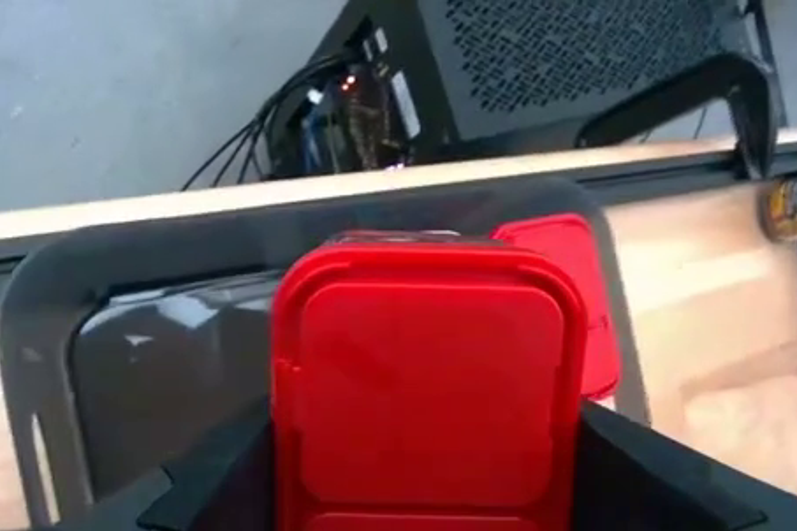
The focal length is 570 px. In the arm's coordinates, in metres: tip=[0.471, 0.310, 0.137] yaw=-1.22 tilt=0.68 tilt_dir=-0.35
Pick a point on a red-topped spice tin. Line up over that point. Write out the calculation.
Red-topped spice tin: pixel (421, 422)
Going straight down, the gripper lands at: (405, 421)
Gap right in the image: about -0.012 m, ignoring height (the point only appears right of the landing spot because of the viewpoint)
Gap up in the image: about 0.000 m
Image right, in the arm's axes = (cos(yaw), sin(yaw)) = (cos(-1.22), sin(-1.22)) = (0.344, -0.939)
Image up, in the arm's axes = (-sin(yaw), cos(yaw)) = (0.939, 0.344)
Move = gap right * image right + gap up * image up = -0.012 * (0.344, -0.939) + 0.000 * (0.939, 0.344) = (-0.004, 0.011) m
New position = tip + move = (0.471, 0.310) + (-0.004, 0.011) = (0.467, 0.321) m
Length of the move = sqrt((-0.004)^2 + 0.011^2) = 0.012 m
Lined up before the move (within 0.02 m)? 0.012 < 0.02, so yes
